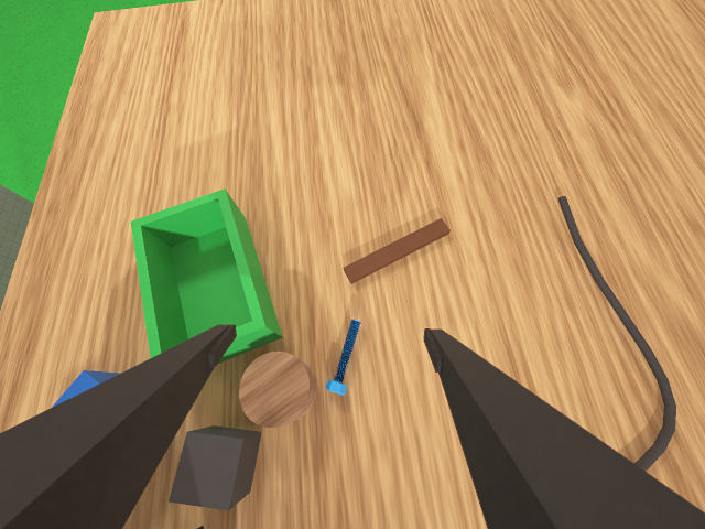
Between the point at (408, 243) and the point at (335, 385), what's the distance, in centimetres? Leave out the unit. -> 9.2
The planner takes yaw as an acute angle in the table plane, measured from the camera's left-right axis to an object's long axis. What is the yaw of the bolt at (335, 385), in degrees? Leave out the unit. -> 73
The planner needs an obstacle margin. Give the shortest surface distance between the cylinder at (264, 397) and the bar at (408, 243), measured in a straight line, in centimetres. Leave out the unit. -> 5.1
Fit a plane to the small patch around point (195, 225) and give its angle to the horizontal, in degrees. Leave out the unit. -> 90
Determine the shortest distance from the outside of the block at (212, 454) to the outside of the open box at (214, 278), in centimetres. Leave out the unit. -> 2.9
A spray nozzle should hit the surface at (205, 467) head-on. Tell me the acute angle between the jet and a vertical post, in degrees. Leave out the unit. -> 0
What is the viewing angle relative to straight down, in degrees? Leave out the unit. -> 22
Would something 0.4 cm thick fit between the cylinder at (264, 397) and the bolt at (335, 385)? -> Yes.
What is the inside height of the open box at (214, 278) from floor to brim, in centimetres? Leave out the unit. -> 2.8
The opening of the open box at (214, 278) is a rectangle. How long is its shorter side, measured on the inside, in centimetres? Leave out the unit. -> 4.4
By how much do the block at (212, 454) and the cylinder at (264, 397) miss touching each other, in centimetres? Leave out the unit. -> 0.7
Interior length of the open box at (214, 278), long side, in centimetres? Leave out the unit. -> 7.5
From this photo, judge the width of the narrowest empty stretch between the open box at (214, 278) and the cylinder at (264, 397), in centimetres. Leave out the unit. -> 0.9
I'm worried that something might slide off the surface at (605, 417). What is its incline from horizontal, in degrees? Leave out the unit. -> 0
